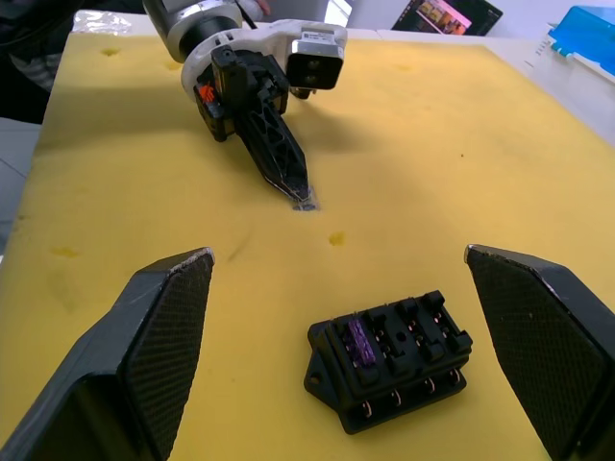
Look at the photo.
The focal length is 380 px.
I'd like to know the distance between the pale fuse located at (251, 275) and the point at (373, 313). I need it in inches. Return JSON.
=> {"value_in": null}
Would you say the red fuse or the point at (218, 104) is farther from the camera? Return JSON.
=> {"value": null}
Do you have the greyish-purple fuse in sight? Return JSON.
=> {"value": true}
